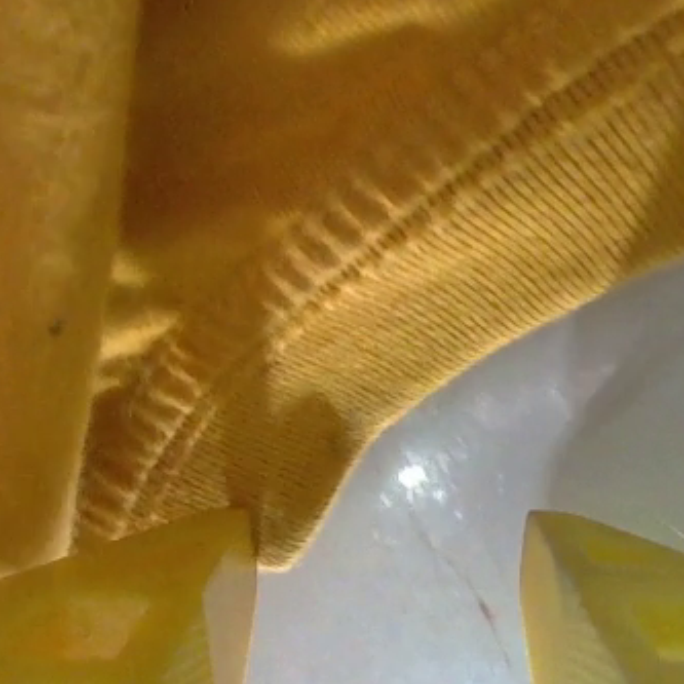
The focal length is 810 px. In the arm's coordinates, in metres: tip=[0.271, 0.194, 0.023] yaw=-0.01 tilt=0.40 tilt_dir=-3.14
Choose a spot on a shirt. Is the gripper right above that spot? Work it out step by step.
Shirt: at (33, 77)
Going straight down, the gripper lands at: (416, 502)
Gap right in the image ≈ -0.031 m
Gap up in the image ≈ 0.055 m
Image right, in the arm's axes = (cos(yaw), sin(yaw)) = (cos(-0.01), sin(-0.01)) = (1.000, -0.010)
Image up, in the arm's axes = (-sin(yaw), cos(yaw)) = (0.010, 1.000)
Move = gap right × image right + gap up × image up = -0.031 × (1.000, -0.010) + 0.055 × (0.010, 1.000) = (-0.030, 0.055) m
New position = tip + move = (0.271, 0.194) + (-0.030, 0.055) = (0.241, 0.249) m
Length of the move = √((-0.030)² + 0.055²) = 0.063 m
Lined up (within 0.02 m)? 0.063 ≥ 0.02, so no
